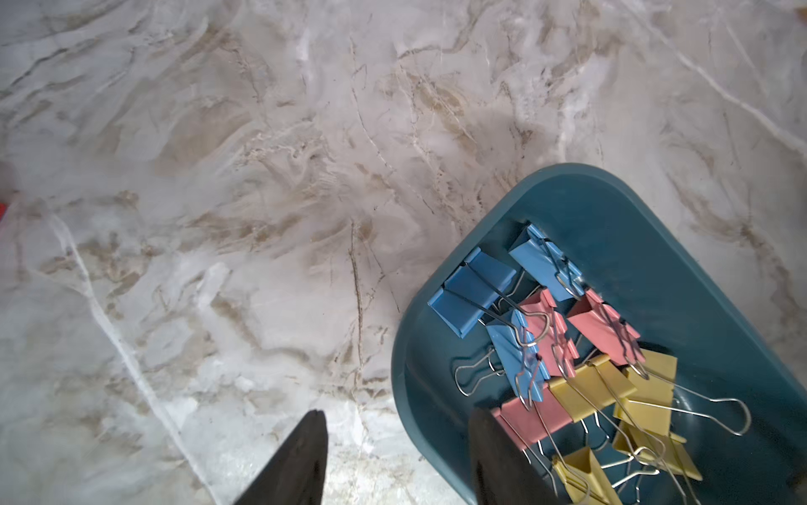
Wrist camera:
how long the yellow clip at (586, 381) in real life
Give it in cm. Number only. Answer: 4.8
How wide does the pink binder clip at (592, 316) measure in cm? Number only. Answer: 2.6
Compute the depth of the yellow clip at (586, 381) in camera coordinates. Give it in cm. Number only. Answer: 19.4
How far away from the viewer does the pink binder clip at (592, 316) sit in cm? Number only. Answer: 19.8
